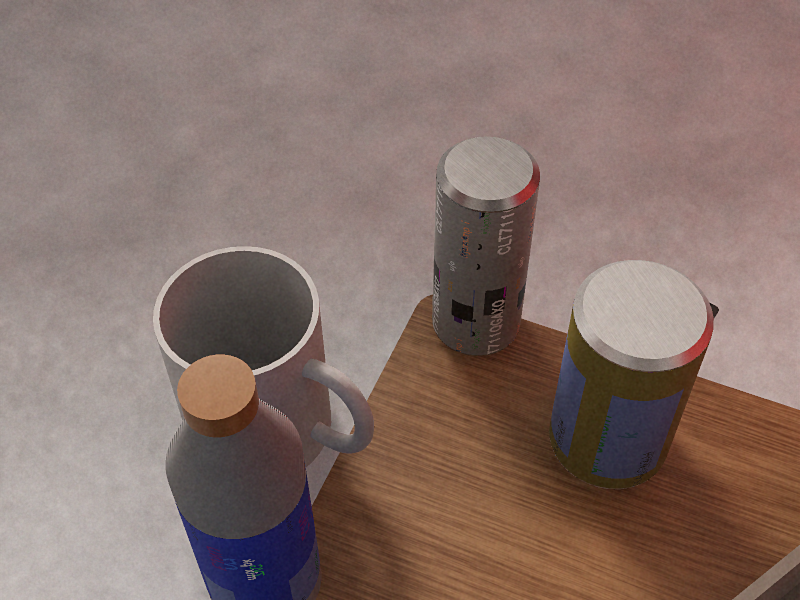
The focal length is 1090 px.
lens-to-spot at pixel (458, 9) distance:
84.8 cm.
the mug near (259, 330) depth estimate:
61.7 cm.
camera-to-spot at pixel (484, 259) distance:
57.3 cm.
range the mug near (259, 330) to the spot at pixel (226, 368):
19.1 cm.
